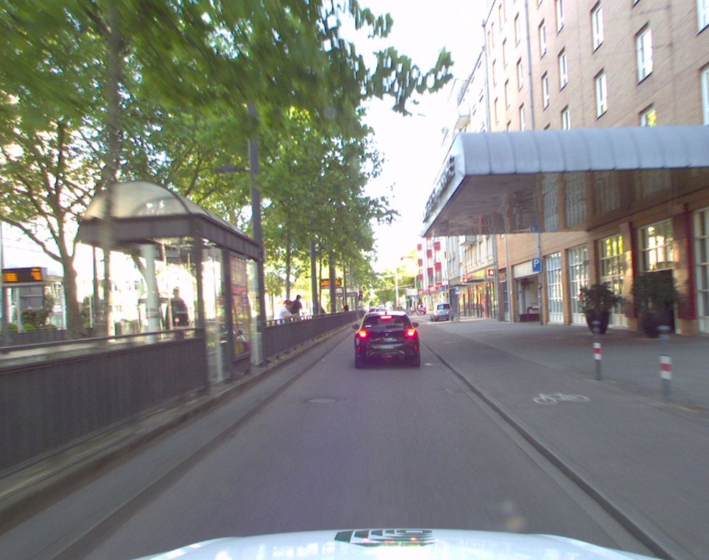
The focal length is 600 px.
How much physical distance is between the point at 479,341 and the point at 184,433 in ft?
56.8

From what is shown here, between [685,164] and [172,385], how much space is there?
12816 millimetres

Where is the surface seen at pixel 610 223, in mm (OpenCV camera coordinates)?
(10312, -2218, 23579)

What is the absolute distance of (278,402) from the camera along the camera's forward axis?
10.2m

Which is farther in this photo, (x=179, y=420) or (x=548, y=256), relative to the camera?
(x=548, y=256)

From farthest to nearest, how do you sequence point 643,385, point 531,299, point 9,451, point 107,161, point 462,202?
point 531,299, point 462,202, point 643,385, point 107,161, point 9,451

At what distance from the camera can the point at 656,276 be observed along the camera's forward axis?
59.0 ft

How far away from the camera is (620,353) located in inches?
569

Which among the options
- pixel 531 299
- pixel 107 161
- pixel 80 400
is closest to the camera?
pixel 80 400

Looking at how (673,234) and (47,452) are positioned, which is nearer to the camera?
(47,452)

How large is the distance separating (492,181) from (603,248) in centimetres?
1307

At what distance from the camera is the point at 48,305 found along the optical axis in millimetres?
56222

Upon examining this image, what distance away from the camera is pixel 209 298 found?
894 centimetres

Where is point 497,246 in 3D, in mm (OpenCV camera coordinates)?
(11004, -2489, 45166)

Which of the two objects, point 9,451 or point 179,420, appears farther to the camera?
point 179,420

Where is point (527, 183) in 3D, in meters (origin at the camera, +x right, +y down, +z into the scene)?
(4.51, -2.42, 15.29)

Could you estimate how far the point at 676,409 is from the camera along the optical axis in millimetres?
7492

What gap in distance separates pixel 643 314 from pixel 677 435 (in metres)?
12.8

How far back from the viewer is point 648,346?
15.7m

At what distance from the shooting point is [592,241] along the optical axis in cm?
2568

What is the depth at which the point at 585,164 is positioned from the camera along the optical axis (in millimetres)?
14121

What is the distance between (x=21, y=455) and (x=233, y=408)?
15.0ft

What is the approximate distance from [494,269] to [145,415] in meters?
41.8
